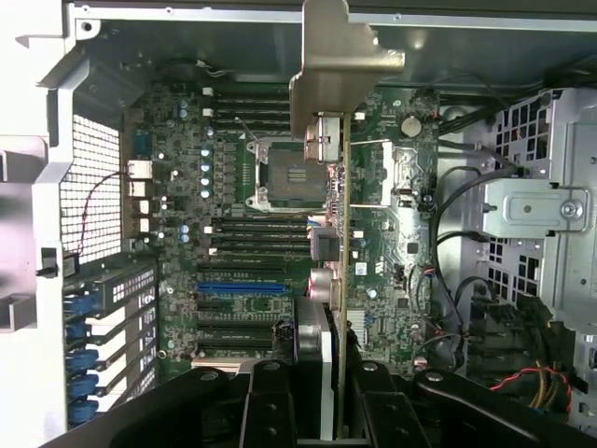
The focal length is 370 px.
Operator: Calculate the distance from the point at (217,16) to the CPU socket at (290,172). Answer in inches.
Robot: 6.7 inches.
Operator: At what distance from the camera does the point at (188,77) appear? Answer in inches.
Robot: 13.9 inches.
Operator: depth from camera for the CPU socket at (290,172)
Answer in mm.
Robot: 370 millimetres.
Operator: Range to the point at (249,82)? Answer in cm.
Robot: 36.3 centimetres.
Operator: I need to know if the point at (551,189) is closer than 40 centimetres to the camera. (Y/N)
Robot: Y.
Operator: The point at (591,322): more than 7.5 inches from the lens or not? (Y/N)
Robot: Y.
